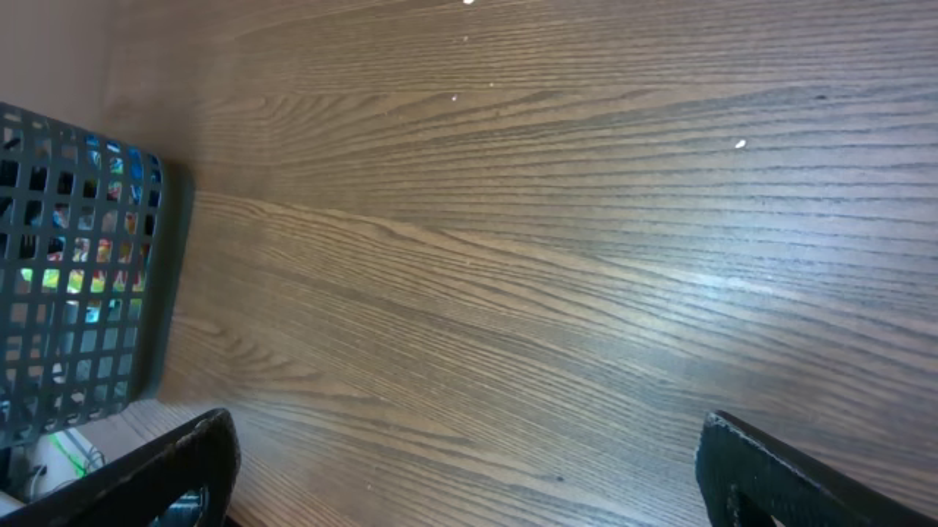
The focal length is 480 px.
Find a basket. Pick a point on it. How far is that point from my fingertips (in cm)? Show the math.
Where the fingertips would meet: pixel (463, 435), depth ≈ 9.5 cm
Basket: pixel (95, 204), depth ≈ 54.0 cm
Ahead = object depth - fingertip depth = 54.0 - 9.5 = 44.5 cm
Right of the fingertips ≈ -42.3 cm
Down from the fingertips ≈ -10.0 cm
Straight-line distance = sqrt(ahead^2 + right^2 + down^2) = sqrt(44.5^2 + (-42.3)^2 + (-10.0)^2) = 62.2 cm
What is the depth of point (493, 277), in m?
0.384
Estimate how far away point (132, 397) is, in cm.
63.4
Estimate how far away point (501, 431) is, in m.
0.369
